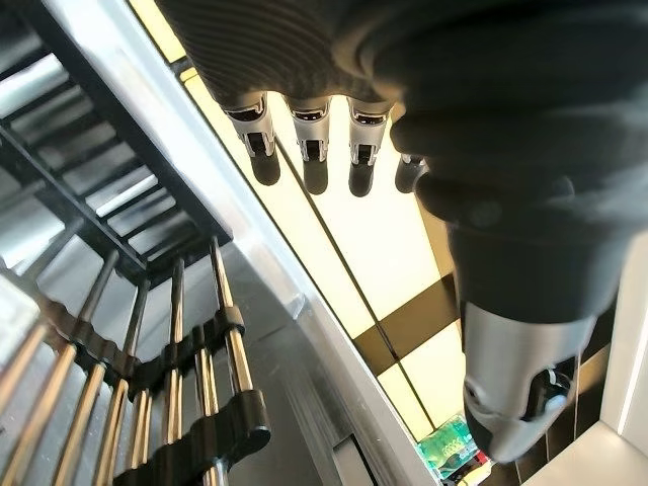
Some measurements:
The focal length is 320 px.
> How much distance separates the camera from the spot at x=516, y=153?
(a) 5.2 centimetres
(b) 1.9 centimetres
(c) 3.1 centimetres
(a) 5.2 centimetres
> Not the pixel distance, the real one: how far is the spot at x=623, y=90 from the spot at x=584, y=321?
(a) 4.4 centimetres
(b) 7.9 centimetres
(a) 4.4 centimetres
> So how far away from us is the spot at x=448, y=66 in this picture?
(a) 3.7 centimetres
(b) 5.2 centimetres
(b) 5.2 centimetres
> Estimate how far from the lens the spot at x=623, y=90 is.
(a) 4.4 centimetres
(b) 2.2 centimetres
(a) 4.4 centimetres
